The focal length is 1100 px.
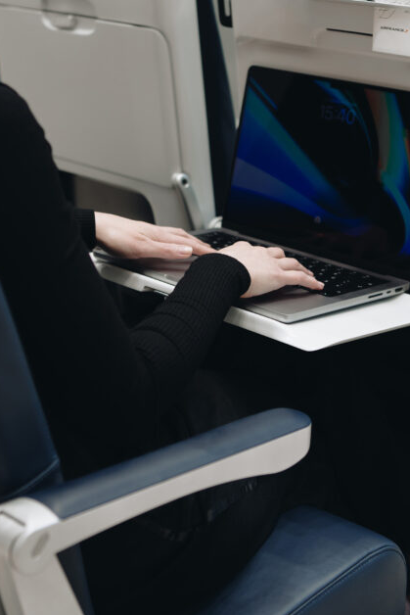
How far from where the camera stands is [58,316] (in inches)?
39.5

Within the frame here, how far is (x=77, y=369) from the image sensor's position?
1.03 m

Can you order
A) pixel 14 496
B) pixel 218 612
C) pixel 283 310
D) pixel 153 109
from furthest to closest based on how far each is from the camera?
pixel 153 109, pixel 283 310, pixel 218 612, pixel 14 496

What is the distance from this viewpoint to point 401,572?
1197mm

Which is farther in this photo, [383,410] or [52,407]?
[383,410]

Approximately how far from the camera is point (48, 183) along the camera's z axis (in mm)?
982

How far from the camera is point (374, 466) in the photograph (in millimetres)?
1466

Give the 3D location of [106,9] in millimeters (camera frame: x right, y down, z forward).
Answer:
(-172, -518, 1890)

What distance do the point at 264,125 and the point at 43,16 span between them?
585 millimetres

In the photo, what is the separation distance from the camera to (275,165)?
168cm

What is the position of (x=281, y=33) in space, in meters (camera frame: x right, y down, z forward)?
(0.11, -0.41, 1.62)

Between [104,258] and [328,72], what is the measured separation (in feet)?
1.39

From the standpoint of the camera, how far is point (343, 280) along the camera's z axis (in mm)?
1480

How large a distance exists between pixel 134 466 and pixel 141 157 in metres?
1.10

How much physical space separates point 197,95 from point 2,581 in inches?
45.3

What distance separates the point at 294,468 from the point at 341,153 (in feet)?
1.57

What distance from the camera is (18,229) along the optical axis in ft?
3.18

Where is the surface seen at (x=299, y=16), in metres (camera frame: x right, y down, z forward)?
(0.14, -0.42, 1.58)

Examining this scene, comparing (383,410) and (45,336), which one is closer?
(45,336)

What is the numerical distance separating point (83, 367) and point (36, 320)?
0.21 ft

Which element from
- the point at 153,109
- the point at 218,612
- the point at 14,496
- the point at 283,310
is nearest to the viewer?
the point at 14,496

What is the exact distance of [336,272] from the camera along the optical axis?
5.00ft

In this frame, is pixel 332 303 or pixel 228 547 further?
pixel 332 303
